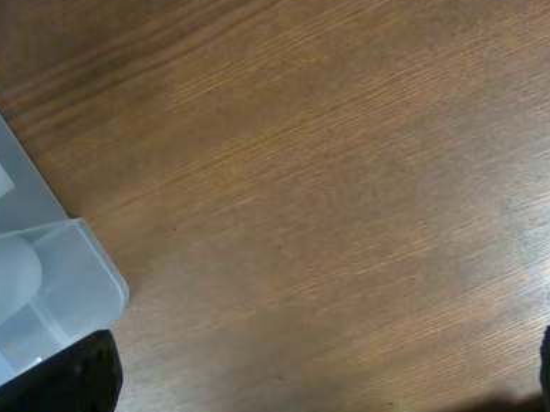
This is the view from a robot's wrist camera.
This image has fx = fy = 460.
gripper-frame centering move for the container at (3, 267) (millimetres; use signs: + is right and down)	[-194, 89]
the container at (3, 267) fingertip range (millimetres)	268
